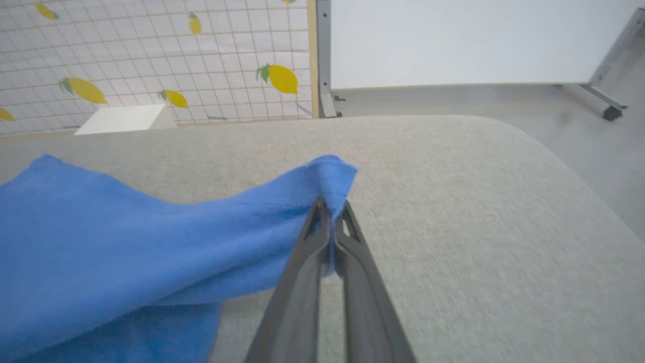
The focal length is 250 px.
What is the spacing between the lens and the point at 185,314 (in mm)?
147

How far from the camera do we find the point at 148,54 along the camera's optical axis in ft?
2.165

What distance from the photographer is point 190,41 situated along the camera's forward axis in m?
0.645

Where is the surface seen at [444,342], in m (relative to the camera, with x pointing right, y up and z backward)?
(0.070, -0.093, -0.143)

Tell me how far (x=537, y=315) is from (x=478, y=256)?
4.7 centimetres

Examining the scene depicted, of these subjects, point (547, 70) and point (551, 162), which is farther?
point (547, 70)

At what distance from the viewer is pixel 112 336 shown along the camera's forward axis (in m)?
0.137

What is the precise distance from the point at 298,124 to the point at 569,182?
11.87 inches

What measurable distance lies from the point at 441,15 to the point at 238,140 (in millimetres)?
867

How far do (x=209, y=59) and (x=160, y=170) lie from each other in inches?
22.50

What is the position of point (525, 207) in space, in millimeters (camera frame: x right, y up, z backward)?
(180, -24, -219)

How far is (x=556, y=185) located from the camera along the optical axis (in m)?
0.244

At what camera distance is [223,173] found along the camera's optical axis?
0.788 feet

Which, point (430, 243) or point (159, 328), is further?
point (430, 243)

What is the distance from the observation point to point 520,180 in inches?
9.66

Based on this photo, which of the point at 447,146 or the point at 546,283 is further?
the point at 447,146

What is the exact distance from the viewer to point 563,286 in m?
0.170
